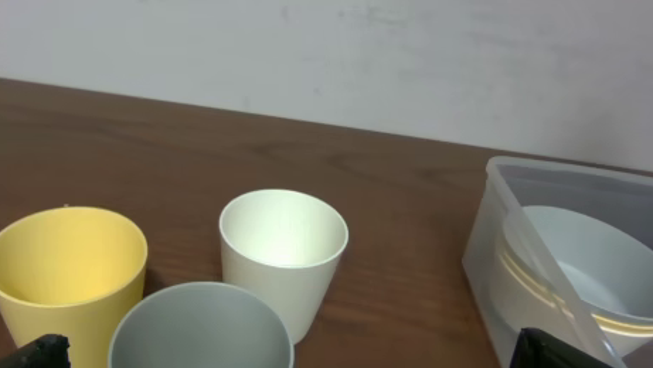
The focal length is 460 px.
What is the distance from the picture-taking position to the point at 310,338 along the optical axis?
30.9cm

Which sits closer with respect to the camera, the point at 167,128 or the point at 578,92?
the point at 167,128

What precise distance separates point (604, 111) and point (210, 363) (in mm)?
597

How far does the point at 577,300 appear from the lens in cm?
24.3

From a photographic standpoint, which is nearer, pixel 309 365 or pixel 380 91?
pixel 309 365

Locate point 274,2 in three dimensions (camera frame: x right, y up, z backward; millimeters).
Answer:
(-62, 213, -539)

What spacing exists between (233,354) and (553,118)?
0.548 m

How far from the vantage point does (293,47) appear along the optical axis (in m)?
0.566

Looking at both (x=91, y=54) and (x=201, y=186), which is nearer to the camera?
(x=201, y=186)

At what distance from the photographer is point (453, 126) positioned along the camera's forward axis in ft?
2.059

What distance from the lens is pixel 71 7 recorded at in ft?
1.749

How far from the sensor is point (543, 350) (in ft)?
0.269

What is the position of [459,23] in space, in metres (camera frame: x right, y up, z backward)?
(0.155, 0.189, -0.559)

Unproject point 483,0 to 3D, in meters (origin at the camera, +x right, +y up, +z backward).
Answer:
(0.178, 0.210, -0.547)

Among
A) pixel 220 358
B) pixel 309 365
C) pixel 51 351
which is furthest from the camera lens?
pixel 309 365

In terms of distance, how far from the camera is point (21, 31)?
0.544m

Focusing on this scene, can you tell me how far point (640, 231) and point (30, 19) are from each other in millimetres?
681

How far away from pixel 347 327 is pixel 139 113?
0.382m

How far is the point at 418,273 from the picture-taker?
0.391 m

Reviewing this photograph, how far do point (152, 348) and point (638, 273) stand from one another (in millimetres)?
344

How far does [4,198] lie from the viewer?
368mm

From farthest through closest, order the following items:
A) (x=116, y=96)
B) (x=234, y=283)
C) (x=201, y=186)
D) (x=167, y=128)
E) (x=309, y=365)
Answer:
(x=116, y=96) → (x=167, y=128) → (x=201, y=186) → (x=309, y=365) → (x=234, y=283)

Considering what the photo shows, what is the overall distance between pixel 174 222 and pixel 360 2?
0.336 m
